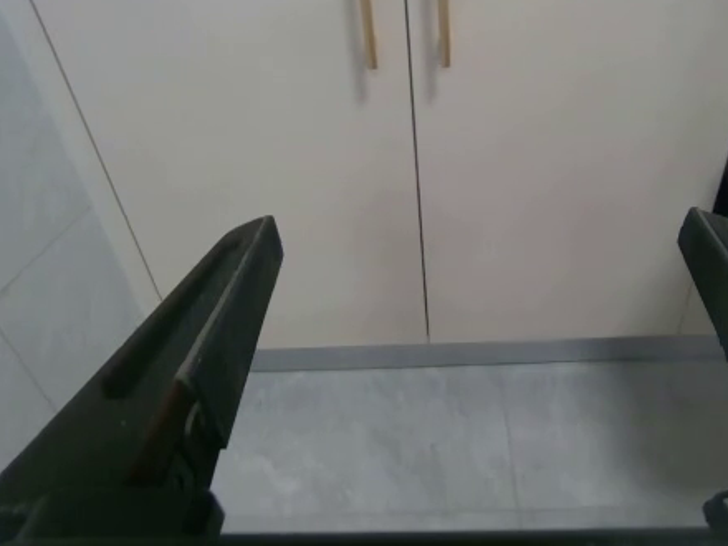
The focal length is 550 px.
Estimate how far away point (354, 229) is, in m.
0.782
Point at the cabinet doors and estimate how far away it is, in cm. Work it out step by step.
Pixel: (404, 116)
Edges: (98, 154), (412, 133)
Apparent size = √((412 − 98)² + (154 − 133)²) = 315 px
Real size ≈ 40.1 cm
Distance from the camera = focal length × real size / apparent size = 550 × 40.1 / 315 = 70.0 cm
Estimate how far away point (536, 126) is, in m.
0.699
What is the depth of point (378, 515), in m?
0.839
